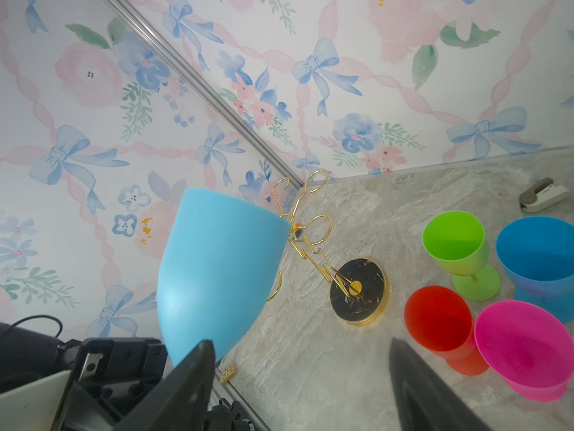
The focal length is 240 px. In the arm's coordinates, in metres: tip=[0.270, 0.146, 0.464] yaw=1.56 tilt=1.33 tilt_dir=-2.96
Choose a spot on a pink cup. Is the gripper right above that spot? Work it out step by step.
Pink cup: at (523, 343)
Where the gripper would land: below the image
Gap right in the image: about 0.092 m
Gap up in the image: about 0.084 m
Image right, in the arm's axes = (cos(yaw), sin(yaw)) = (cos(1.56), sin(1.56)) = (0.011, 1.000)
Image up, in the arm's axes = (-sin(yaw), cos(yaw)) = (-1.000, 0.011)
Move = gap right * image right + gap up * image up = 0.092 * (0.011, 1.000) + 0.084 * (-1.000, 0.011) = (-0.083, 0.093) m
Goal = tip + move = (0.270, 0.146) + (-0.083, 0.093) = (0.187, 0.239) m
Length of the move = sqrt((-0.083)^2 + 0.093^2) = 0.125 m
Lined up (within 0.02 m)? 0.125 >= 0.02, so no
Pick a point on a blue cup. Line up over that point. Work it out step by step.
Blue cup: at (541, 250)
Where the gripper would land: below the image
Gap right in the image: about 0.164 m
Gap up in the image: about 0.169 m
Image right, in the arm's axes = (cos(yaw), sin(yaw)) = (cos(1.56), sin(1.56)) = (0.011, 1.000)
Image up, in the arm's axes = (-sin(yaw), cos(yaw)) = (-1.000, 0.011)
Move = gap right * image right + gap up * image up = 0.164 * (0.011, 1.000) + 0.169 * (-1.000, 0.011) = (-0.167, 0.166) m
Goal = tip + move = (0.270, 0.146) + (-0.167, 0.166) = (0.103, 0.312) m
Length of the move = sqrt((-0.167)^2 + 0.166^2) = 0.235 m
Lined up before the move (within 0.02 m)? 0.235 >= 0.02, so no
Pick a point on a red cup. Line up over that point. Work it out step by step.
Red cup: at (437, 320)
Where the gripper would land: below the image
Gap right in the image: about 0.005 m
Gap up in the image: about 0.125 m
Image right, in the arm's axes = (cos(yaw), sin(yaw)) = (cos(1.56), sin(1.56)) = (0.011, 1.000)
Image up, in the arm's axes = (-sin(yaw), cos(yaw)) = (-1.000, 0.011)
Move = gap right * image right + gap up * image up = 0.005 * (0.011, 1.000) + 0.125 * (-1.000, 0.011) = (-0.125, 0.006) m
Goal = tip + move = (0.270, 0.146) + (-0.125, 0.006) = (0.145, 0.152) m
Length of the move = sqrt((-0.125)^2 + 0.006^2) = 0.125 m
Lined up before the move (within 0.02 m)? 0.125 >= 0.02, so no
